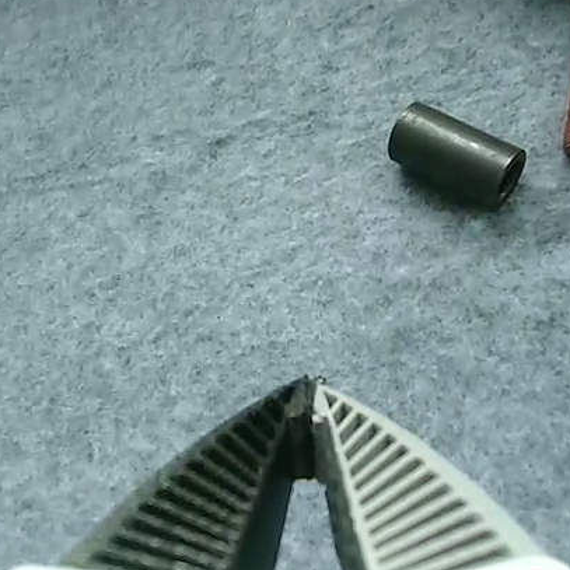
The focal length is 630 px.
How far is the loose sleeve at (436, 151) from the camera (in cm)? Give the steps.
Real span ≈ 3.8 cm
Opposite edges: (391, 130), (514, 187)
Span in the image = √((514 - 391)² + (187 - 130)²) = 136 px
Depth = focal length · real span / span in the image = 630 · 3.8 / 136 = 17.6 cm
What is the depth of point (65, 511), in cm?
18.4
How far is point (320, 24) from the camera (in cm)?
21.0
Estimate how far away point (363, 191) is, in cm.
18.9
